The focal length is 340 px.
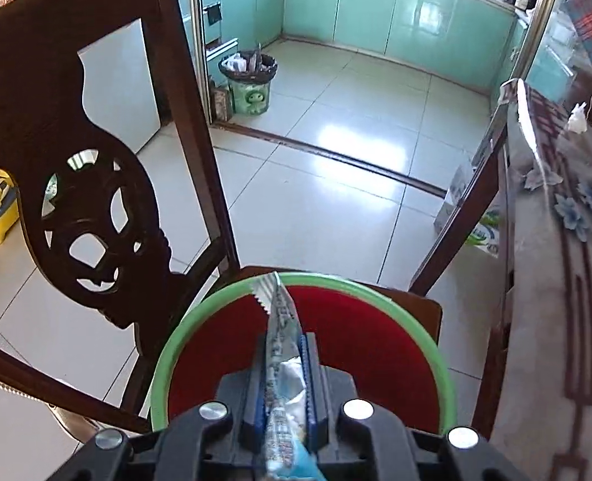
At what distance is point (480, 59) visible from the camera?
1.95 metres

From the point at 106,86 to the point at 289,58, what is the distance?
143.7cm

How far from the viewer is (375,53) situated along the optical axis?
2.29 m

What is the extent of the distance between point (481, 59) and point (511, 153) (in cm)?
221.0

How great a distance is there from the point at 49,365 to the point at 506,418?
3.904 feet

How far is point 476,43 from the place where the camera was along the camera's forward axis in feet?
6.17

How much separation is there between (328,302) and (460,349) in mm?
845

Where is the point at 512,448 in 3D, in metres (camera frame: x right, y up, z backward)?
(0.147, -0.137, -0.163)

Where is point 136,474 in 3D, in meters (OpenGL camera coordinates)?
(-0.037, -0.054, -0.060)

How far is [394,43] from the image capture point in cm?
216.8

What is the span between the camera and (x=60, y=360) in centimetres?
85.9

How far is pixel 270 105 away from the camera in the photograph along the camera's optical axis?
68.55 inches

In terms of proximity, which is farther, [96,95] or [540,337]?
[96,95]

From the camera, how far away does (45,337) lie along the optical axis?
0.90 metres

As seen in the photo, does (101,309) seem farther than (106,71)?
No

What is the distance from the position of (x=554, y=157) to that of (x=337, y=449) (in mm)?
475

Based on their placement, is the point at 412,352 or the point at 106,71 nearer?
the point at 412,352

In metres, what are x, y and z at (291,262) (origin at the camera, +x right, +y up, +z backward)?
(-0.014, -0.073, -1.143)

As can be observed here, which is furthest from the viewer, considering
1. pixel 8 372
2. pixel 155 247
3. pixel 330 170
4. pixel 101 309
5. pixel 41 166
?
pixel 330 170

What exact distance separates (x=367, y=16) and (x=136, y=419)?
2641 mm

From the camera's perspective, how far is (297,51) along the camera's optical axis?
227.5cm

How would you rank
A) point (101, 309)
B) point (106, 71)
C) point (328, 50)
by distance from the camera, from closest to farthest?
point (101, 309) < point (106, 71) < point (328, 50)

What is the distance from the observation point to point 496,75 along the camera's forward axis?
198.2cm
